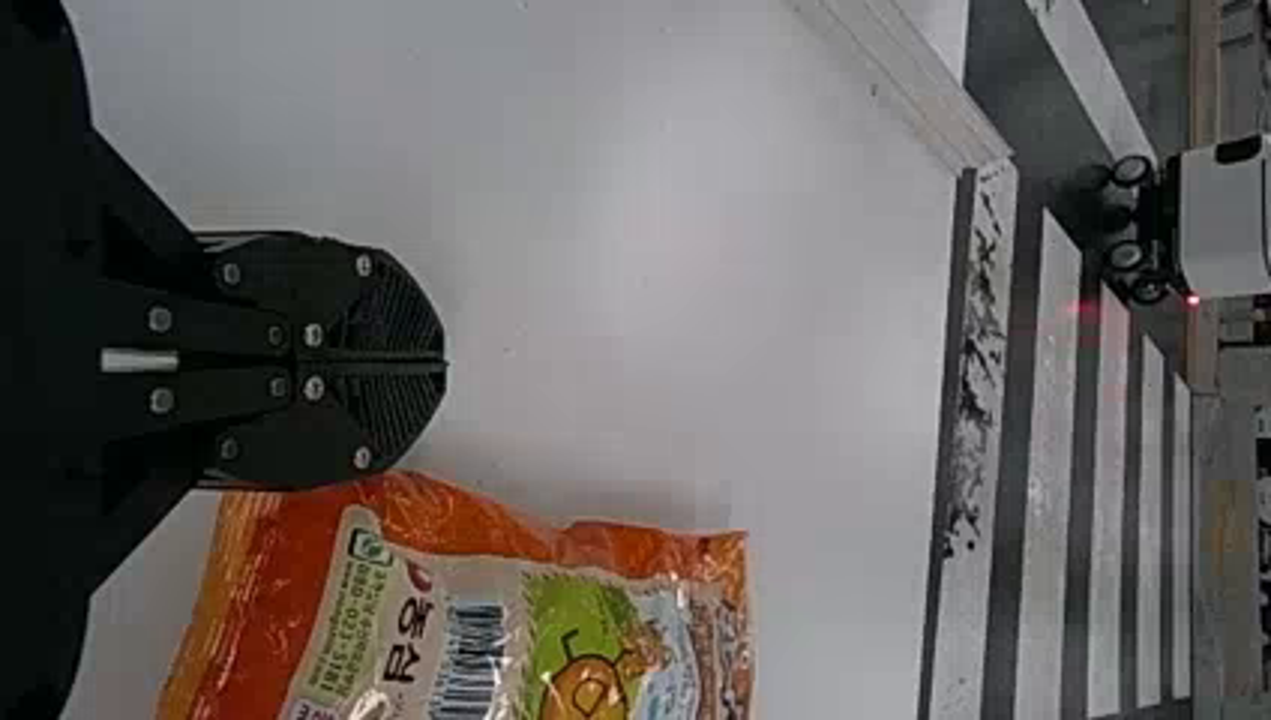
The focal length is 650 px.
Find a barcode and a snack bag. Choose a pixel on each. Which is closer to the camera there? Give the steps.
Barcode: at (478, 649), depth ~ 19.0 cm
Snack bag: at (544, 595), depth ~ 21.0 cm
Depths: 19.0 < 21.0
Closer: barcode
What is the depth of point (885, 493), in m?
0.459
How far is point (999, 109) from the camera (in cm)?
265.4
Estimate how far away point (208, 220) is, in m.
0.196
